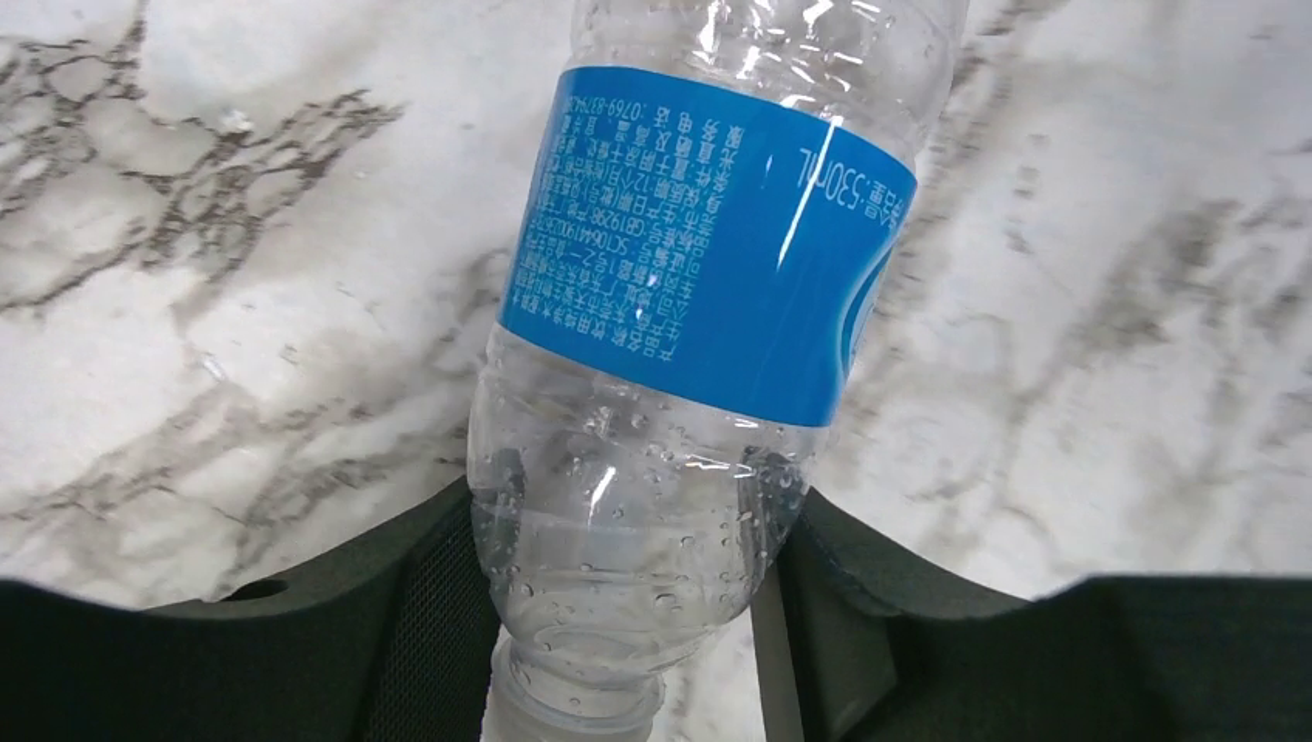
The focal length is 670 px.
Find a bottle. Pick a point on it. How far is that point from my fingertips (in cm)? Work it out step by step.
Where the fingertips would meet: at (629, 462), depth: about 14.9 cm
Bottle: at (744, 112), depth: about 8.0 cm
Forward = object depth - fingertip depth = 8.0 - 14.9 = -6.9 cm
Right of the fingertips: about 1.7 cm
Down from the fingertips: about -5.1 cm
Distance = sqrt(forward^2 + right^2 + down^2) = sqrt((-6.9)^2 + 1.7^2 + (-5.1)^2) = 8.7 cm
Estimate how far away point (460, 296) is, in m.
0.177
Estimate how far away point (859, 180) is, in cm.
8.5
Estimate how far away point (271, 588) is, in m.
0.075
